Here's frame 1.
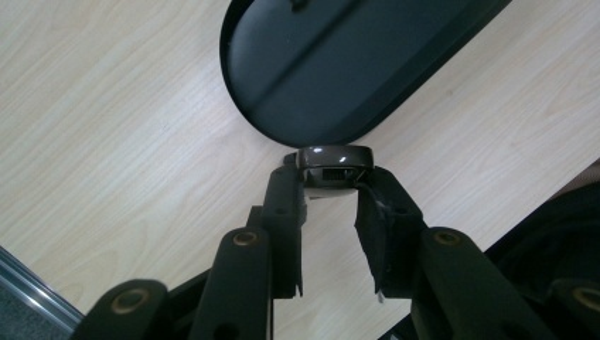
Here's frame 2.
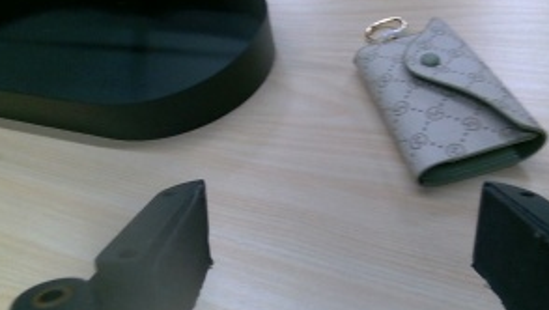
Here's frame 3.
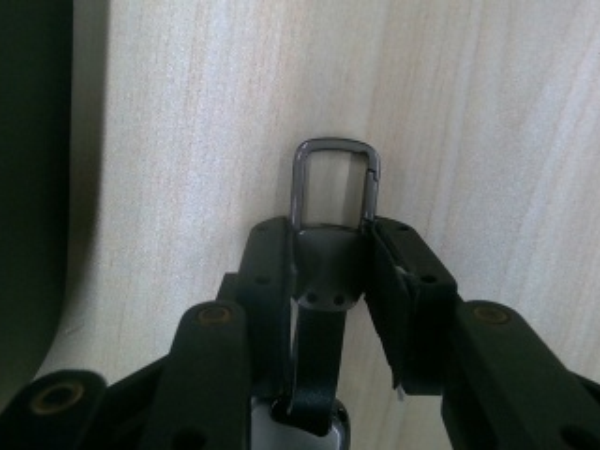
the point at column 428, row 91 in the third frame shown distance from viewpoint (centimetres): 10.2
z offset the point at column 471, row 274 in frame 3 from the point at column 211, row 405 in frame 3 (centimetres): 6.2
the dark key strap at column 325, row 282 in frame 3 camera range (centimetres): 8.6
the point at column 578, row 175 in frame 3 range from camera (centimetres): 10.8
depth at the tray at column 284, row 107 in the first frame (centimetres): 27.4
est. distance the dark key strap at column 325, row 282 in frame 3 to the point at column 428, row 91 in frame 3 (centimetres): 5.5
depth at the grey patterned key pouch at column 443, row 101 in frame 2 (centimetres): 20.3
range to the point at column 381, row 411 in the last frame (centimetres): 12.1
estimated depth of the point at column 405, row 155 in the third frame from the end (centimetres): 28.9
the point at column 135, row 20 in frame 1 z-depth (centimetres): 25.5
